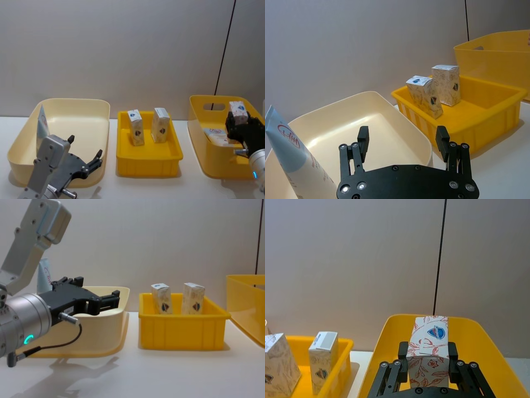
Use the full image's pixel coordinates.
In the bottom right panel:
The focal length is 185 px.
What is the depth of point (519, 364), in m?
0.475
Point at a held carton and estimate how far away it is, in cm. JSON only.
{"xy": [429, 347], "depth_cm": 15.5}
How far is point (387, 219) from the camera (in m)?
0.366
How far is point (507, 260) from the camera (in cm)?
39.7
